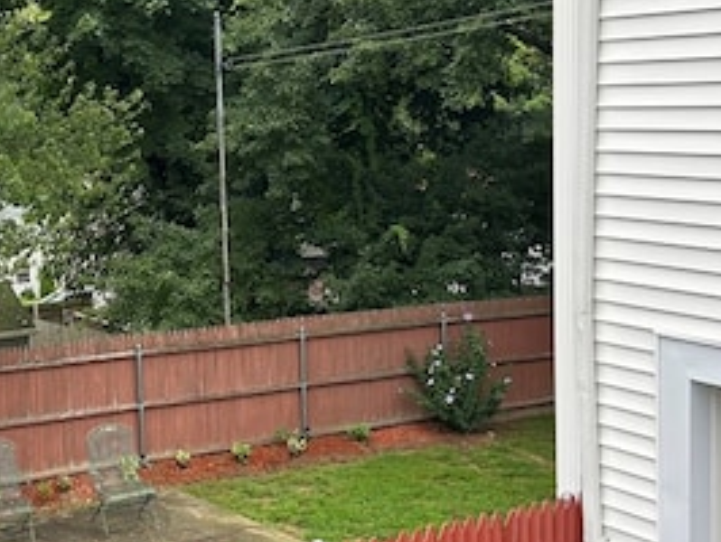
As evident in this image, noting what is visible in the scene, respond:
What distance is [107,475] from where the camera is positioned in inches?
517

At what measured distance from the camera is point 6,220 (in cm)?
1523

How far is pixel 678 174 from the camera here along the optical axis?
20.6 feet

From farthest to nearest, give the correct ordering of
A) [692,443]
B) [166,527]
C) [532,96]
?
[532,96]
[166,527]
[692,443]

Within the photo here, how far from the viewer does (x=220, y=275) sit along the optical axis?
21.2m

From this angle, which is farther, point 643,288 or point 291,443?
point 291,443

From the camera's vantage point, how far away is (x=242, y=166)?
70.9 ft

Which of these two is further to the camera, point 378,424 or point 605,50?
point 378,424

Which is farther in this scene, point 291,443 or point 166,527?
point 291,443

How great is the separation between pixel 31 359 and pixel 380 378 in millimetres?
4917

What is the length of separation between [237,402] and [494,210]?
711 cm

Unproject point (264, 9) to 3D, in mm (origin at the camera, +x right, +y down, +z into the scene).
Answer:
(-1534, -4145, 19983)

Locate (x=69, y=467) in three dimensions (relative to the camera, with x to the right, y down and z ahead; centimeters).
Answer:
(-335, 228, 1422)

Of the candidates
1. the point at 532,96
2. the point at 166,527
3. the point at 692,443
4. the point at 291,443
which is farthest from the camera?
the point at 532,96

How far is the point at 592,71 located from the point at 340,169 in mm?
15035

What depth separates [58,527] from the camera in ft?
41.4

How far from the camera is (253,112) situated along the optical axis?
20.2 m

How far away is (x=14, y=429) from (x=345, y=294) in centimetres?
787

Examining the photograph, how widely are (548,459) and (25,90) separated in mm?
8103

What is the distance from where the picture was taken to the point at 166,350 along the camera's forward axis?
15071mm

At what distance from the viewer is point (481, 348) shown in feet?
56.2

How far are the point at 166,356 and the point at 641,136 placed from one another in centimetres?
949

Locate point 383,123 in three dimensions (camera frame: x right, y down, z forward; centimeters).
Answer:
(36, -249, 2158)
